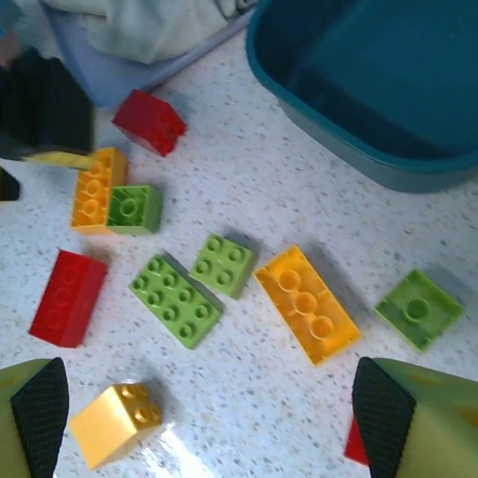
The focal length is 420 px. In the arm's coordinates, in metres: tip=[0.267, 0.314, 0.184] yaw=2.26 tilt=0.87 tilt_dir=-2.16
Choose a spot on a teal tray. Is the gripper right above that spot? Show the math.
Teal tray: pixel (419, 45)
Spot straight below the gripper: (308, 381)
Offset right in the picture: about 0.096 m
Offset up in the picture: about 0.209 m
Picture right, in the arm's axes = (cos(yaw), sin(yaw)) = (cos(2.26), sin(2.26)) = (-0.636, 0.772)
Picture up, in the arm's axes = (-sin(yaw), cos(yaw)) = (-0.772, -0.636)
Move = offset right * picture right + offset up * picture up = 0.096 * (-0.636, 0.772) + 0.209 * (-0.772, -0.636) = (-0.222, -0.059) m
New position = tip + move = (0.267, 0.314) + (-0.222, -0.059) = (0.045, 0.255) m
Length of the move = sqrt((-0.222)^2 + (-0.059)^2) = 0.230 m
Lined up (within 0.02 m)? 0.230 >= 0.02, so no
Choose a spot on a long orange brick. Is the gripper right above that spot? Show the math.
Long orange brick: pixel (307, 305)
Spot straight below the gripper: (308, 381)
Offset right in the picture: about 0.006 m
Offset up in the picture: about 0.040 m
Picture right, in the arm's axes = (cos(yaw), sin(yaw)) = (cos(2.26), sin(2.26)) = (-0.636, 0.772)
Picture up, in the arm's axes = (-sin(yaw), cos(yaw)) = (-0.772, -0.636)
Move = offset right * picture right + offset up * picture up = 0.006 * (-0.636, 0.772) + 0.040 * (-0.772, -0.636) = (-0.035, -0.021) m
New position = tip + move = (0.267, 0.314) + (-0.035, -0.021) = (0.232, 0.293) m
Length of the move = sqrt((-0.035)^2 + (-0.021)^2) = 0.041 m
Lined up (within 0.02 m)? 0.041 >= 0.02, so no
